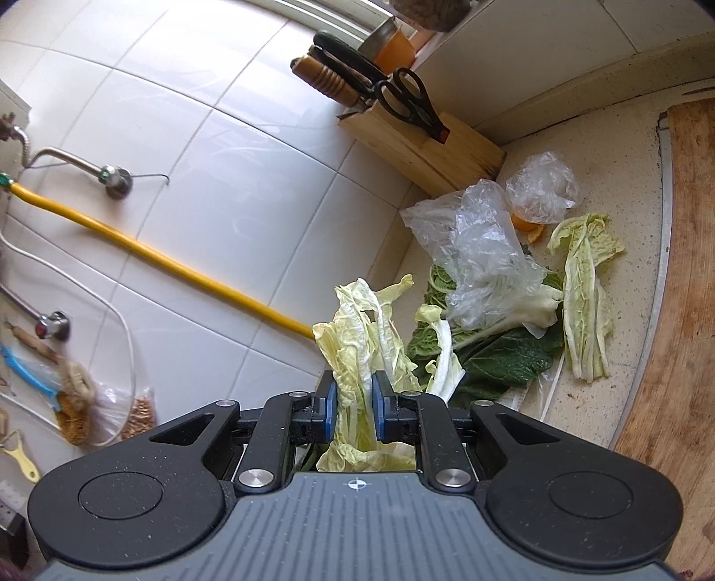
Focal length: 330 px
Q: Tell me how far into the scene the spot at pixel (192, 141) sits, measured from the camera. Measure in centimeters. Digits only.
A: 43.8
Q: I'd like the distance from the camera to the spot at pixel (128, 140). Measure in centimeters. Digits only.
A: 39.6
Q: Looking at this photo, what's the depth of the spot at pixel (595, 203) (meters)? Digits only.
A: 0.236
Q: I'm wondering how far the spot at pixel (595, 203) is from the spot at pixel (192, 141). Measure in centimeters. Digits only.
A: 54.1
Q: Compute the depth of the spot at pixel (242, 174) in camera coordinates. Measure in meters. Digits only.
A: 0.474
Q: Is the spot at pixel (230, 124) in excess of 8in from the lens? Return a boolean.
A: True
